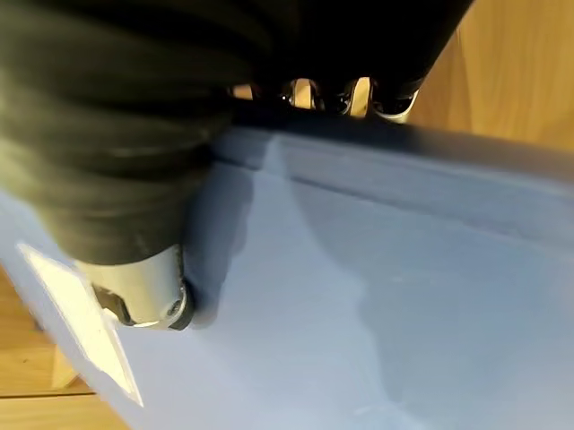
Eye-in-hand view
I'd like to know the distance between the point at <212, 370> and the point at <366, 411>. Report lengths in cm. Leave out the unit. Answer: 7.2
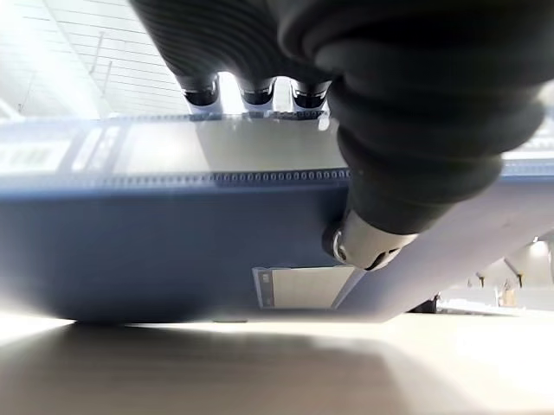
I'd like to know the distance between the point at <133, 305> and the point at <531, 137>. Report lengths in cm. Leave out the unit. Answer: 24.2
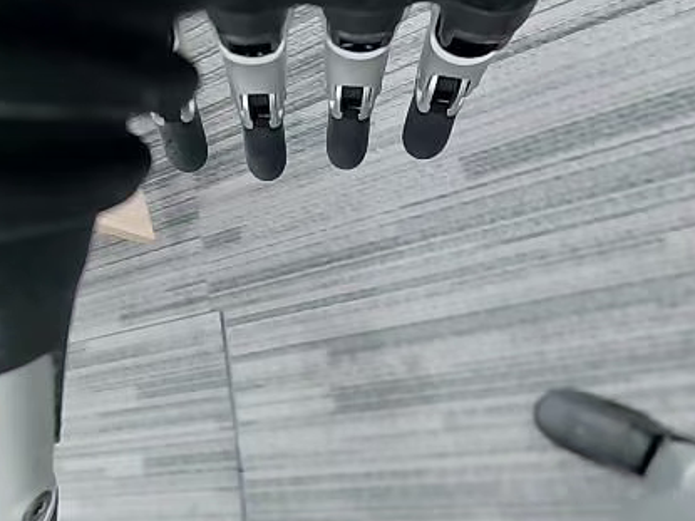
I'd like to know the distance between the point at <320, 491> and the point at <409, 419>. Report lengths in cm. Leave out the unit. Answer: 14.9
